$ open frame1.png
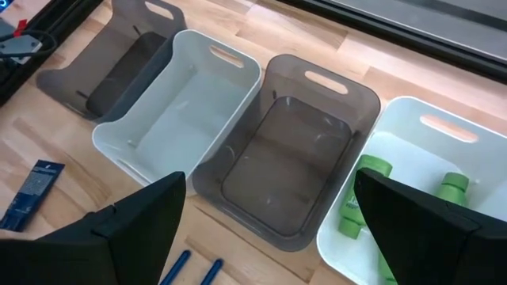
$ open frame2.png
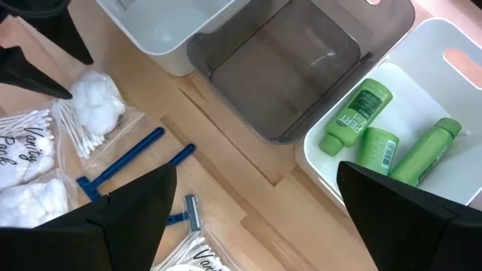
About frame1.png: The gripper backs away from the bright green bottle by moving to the left.
